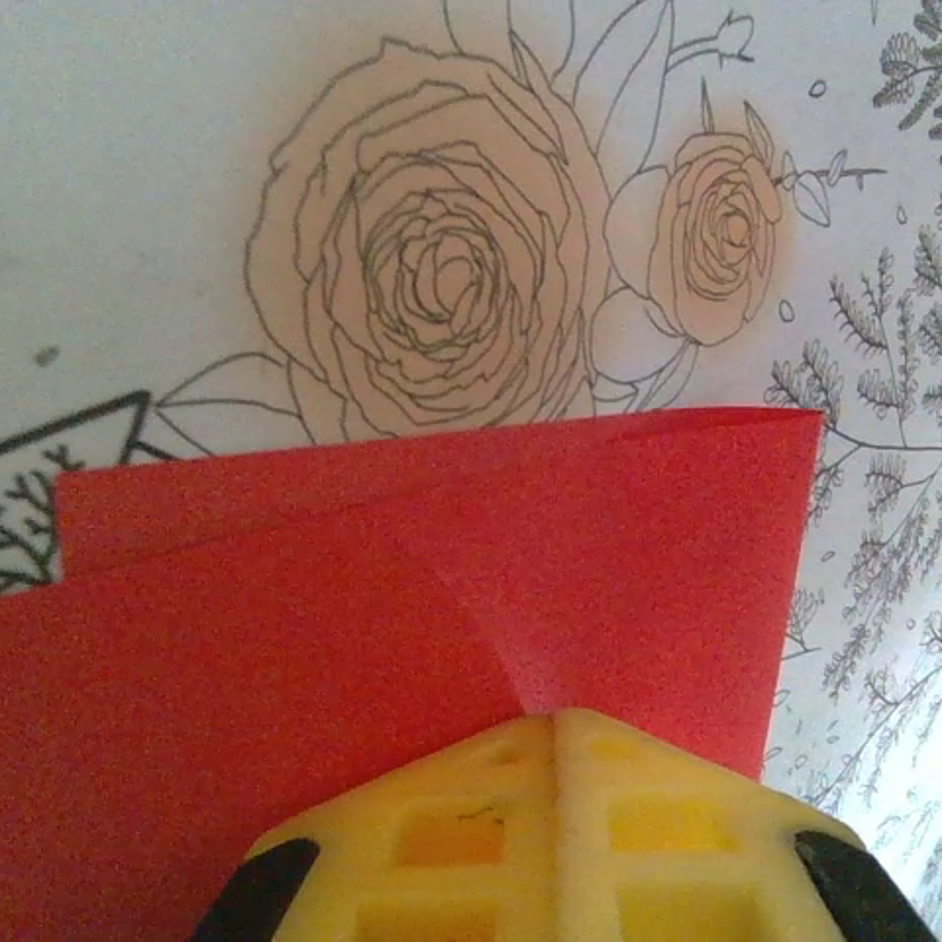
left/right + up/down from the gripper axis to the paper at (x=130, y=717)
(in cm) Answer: Move the gripper 3.6 centimeters to the left and 2.6 centimeters up.
